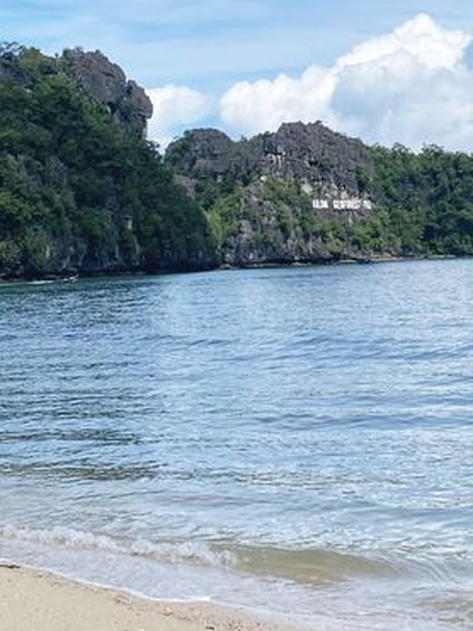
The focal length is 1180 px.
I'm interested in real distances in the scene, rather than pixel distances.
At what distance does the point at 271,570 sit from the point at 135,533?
6.53ft

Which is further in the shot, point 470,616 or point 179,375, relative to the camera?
point 179,375

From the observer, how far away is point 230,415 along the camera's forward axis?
67.6ft

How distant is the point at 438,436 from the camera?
1728 cm

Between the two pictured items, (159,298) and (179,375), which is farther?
(159,298)

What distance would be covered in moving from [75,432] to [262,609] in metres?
10.2

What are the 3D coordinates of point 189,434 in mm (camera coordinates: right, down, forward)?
(-719, 1804, 18416)

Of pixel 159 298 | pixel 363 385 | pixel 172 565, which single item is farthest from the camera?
pixel 159 298

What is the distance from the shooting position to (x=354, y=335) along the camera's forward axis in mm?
37583

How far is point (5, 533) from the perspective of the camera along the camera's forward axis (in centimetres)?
1211

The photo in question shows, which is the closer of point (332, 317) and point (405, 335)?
point (405, 335)

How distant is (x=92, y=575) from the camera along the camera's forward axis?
33.2 feet

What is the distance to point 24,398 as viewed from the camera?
23.6 m

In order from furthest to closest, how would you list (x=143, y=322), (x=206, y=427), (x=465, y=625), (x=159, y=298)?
(x=159, y=298) > (x=143, y=322) > (x=206, y=427) > (x=465, y=625)

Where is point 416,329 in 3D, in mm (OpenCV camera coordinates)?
(5942, 421, 39369)

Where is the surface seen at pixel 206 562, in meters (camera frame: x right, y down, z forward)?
(-0.26, 2.14, 10.64)

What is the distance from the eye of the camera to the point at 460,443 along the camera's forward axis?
54.4 ft

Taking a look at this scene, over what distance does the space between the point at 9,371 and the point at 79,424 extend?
9804 mm

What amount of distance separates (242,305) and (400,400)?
42.1 meters

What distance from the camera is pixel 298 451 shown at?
53.9ft

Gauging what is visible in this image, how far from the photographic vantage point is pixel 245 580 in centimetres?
1000

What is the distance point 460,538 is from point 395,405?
9.65m

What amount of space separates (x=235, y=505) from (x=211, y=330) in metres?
30.5
